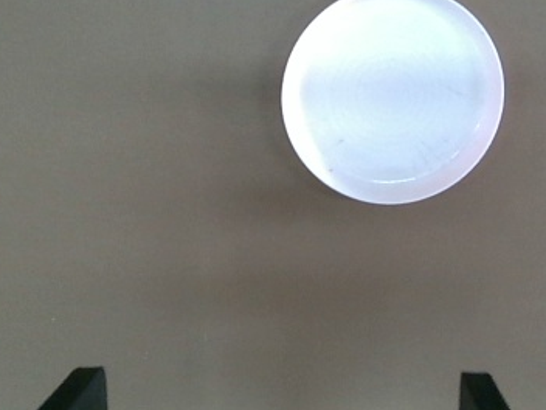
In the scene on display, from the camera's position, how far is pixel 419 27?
1.569 feet

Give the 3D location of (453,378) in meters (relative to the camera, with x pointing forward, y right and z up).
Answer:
(0.606, 0.184, -0.175)

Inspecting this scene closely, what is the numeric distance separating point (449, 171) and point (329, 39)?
0.506ft

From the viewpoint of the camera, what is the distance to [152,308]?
599 millimetres

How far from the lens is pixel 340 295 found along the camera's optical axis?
1.903 feet

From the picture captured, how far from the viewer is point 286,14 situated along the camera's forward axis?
488 millimetres

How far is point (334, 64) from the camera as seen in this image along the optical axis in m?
0.497

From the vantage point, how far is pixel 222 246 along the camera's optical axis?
1.868 feet

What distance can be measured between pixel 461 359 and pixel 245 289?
227mm

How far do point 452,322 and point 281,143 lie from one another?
0.800ft

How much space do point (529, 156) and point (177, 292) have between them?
351 millimetres

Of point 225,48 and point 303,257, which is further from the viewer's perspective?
point 303,257

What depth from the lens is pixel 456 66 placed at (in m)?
0.488

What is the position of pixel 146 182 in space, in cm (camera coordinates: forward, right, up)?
(55.2, -11.2, 2.1)

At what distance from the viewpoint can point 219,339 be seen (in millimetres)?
607

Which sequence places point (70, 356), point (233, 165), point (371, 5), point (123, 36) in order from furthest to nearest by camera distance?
1. point (70, 356)
2. point (233, 165)
3. point (123, 36)
4. point (371, 5)

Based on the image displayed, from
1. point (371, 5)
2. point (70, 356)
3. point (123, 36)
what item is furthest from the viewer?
point (70, 356)

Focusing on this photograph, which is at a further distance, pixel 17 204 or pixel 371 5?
pixel 17 204

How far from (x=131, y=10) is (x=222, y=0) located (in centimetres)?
7.6

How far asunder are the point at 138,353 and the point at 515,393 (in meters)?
0.384

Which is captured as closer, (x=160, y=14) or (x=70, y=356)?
(x=160, y=14)

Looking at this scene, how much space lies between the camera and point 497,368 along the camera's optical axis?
598 mm

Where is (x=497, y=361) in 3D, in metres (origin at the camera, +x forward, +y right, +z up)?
(0.594, 0.225, -0.157)
